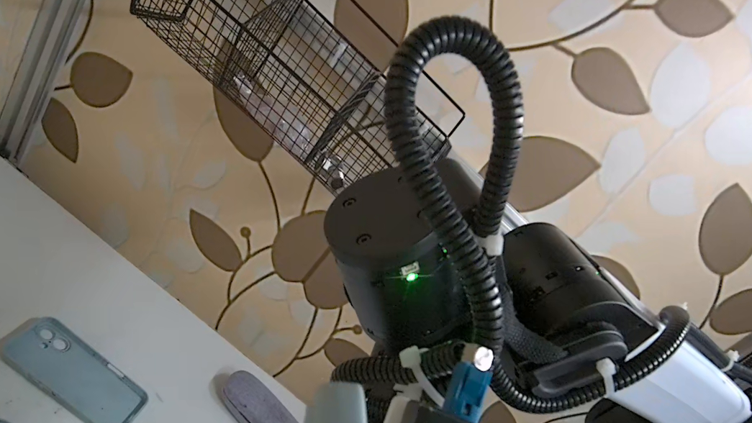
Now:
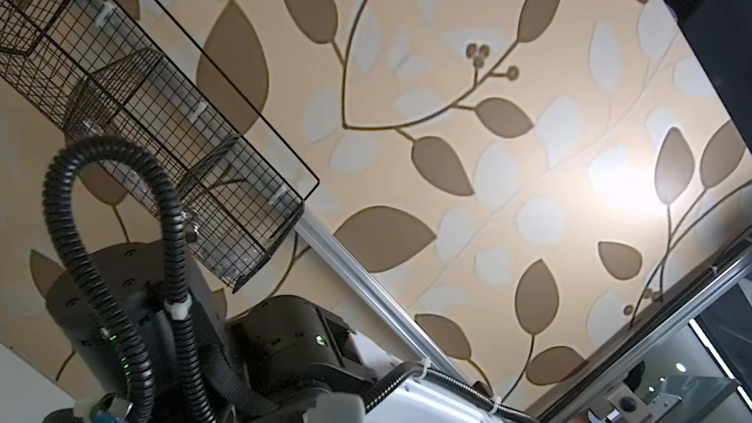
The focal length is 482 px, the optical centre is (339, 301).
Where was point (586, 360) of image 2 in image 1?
out of view
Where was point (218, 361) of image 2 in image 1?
moved
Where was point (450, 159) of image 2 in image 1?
[620, 72]
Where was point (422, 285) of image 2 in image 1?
[581, 222]
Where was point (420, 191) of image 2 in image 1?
[581, 114]
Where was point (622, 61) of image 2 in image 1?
out of view
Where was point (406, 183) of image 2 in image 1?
[564, 106]
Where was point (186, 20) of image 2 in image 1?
out of view
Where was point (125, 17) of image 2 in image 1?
out of view
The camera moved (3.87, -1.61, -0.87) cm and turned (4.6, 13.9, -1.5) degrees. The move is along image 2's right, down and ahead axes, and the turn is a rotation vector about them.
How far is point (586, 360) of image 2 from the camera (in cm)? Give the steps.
In image 1: out of view, so can't triangulate
Depth by eye: about 78.9 cm
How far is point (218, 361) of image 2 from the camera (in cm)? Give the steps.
In image 1: it moved, so can't triangulate
Depth by eye: about 25.9 cm
